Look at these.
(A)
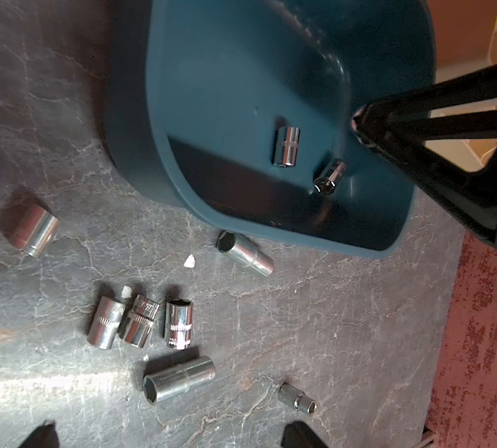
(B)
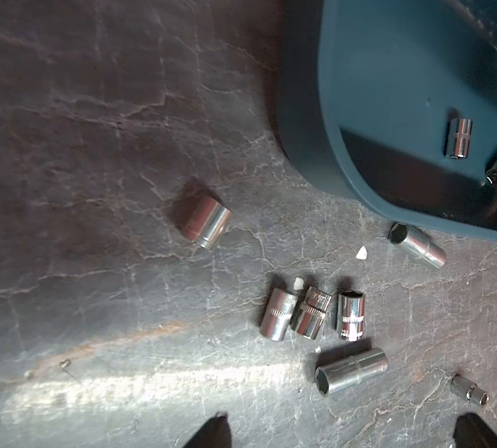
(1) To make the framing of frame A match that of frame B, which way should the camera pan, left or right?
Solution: left
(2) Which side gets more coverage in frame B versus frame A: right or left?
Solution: left
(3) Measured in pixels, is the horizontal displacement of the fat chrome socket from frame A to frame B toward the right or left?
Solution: right
